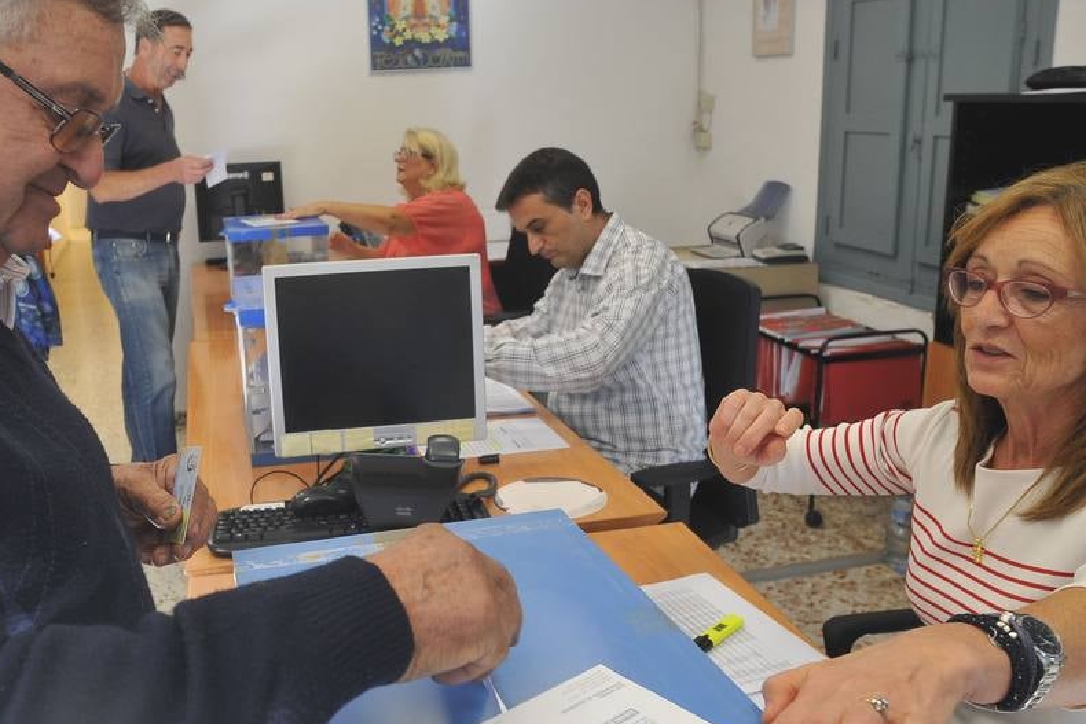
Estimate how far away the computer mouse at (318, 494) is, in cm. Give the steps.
Edges: (292, 509), (352, 491)
Real size ≈ 10.7 cm
Size in pixels = √((352 − 292)² + (509 − 491)²) = 63 px
Focal length ≈ 1030 px
Depth = focal length × real size / size in pixels = 1030 × 10.7 / 63 = 174.9 cm
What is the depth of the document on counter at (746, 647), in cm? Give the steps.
Edges: (642, 586), (822, 658)
Real size ≈ 25.6 cm
Size in pixels = √((822 − 642)² + (658 − 586)²) = 194 px
Depth = focal length × real size / size in pixels = 1030 × 25.6 / 194 = 135.9 cm
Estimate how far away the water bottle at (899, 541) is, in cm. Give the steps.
Edges: (899, 496), (895, 573)
Real size ≈ 23.9 cm
Size in pixels = √((899 − 895)² + (573 − 496)²) = 77 px
Depth = focal length × real size / size in pixels = 1030 × 23.9 / 77 = 319.7 cm
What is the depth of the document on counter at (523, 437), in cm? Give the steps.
Edges: (463, 447), (565, 438)
Real size ≈ 22.2 cm
Size in pixels = √((565 − 463)² + (447 − 438)²) = 102 px
Depth = focal length × real size / size in pixels = 1030 × 22.2 / 102 = 224.2 cm
